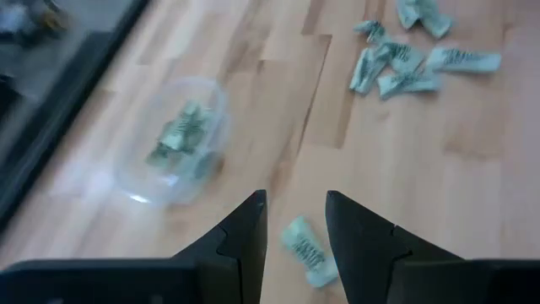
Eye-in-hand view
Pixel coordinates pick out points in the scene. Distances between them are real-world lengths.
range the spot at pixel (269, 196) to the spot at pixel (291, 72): 6.3 in
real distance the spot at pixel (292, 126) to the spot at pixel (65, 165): 13.5 in
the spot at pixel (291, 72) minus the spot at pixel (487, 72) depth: 2.9 in
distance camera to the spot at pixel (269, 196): 10.9 in
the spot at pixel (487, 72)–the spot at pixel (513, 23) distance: 2.7 in
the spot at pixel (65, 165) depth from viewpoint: 15.6 in
